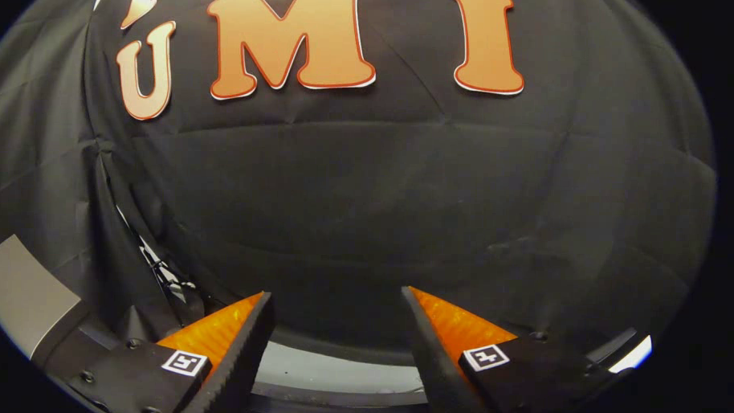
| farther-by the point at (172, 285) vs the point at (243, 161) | 299 mm |
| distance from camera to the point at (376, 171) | 543 mm |
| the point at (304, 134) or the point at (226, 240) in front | the point at (304, 134) |
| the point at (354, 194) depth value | 573 mm |
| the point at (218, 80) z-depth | 458 mm |
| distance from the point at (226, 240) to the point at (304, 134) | 461 mm |
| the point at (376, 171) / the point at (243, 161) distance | 316 mm |
